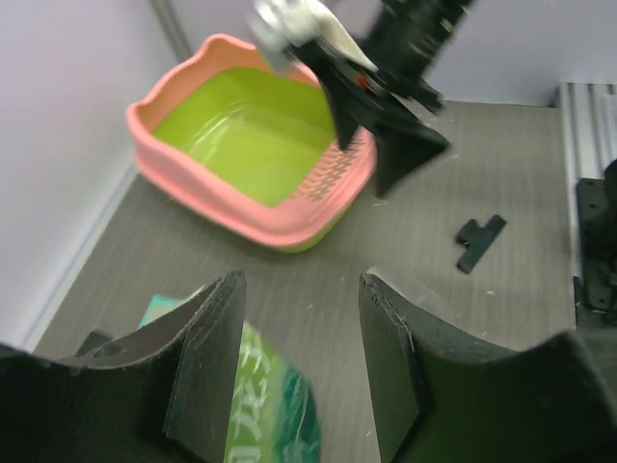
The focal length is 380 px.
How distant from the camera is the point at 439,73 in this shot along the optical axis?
2.262 feet

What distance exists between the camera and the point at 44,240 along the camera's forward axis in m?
0.578

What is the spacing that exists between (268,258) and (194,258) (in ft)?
0.384

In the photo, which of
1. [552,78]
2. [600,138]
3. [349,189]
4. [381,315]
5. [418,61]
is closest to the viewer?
[381,315]

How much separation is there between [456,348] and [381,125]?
21.0 centimetres

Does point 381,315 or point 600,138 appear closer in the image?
point 381,315

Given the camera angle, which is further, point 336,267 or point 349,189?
point 336,267

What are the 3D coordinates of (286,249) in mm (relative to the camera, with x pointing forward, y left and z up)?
(529, 31, -22)

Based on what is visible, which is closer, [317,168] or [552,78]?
[317,168]

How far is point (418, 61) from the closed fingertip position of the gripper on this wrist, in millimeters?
198

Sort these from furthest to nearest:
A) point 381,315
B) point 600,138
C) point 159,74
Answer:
1. point 159,74
2. point 600,138
3. point 381,315

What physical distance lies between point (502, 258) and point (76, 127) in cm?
67.3

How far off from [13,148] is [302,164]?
0.413 metres

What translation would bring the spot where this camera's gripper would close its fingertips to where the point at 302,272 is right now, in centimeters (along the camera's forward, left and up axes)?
(39.3, 0.7, -3.7)

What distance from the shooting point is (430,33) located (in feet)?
0.843

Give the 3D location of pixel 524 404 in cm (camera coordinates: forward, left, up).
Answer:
(4.2, -2.4, -1.9)

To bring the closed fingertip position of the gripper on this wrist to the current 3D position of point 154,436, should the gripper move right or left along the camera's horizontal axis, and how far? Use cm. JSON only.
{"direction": "left", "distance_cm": 2.3}

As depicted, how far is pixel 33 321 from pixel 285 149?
0.480m

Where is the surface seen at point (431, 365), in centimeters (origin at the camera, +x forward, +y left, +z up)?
(6.3, -2.0, -2.2)

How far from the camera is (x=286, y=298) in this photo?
52.5 centimetres

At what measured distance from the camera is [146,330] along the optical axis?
0.295ft

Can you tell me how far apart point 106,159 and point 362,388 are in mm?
568

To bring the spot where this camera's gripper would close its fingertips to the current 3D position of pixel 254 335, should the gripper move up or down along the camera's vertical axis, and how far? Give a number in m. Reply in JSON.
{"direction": "down", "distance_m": 0.067}

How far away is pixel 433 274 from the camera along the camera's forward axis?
1.682 ft

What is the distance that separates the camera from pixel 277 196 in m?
0.614

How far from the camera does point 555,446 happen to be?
0.038 meters

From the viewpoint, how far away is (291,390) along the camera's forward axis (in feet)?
1.106
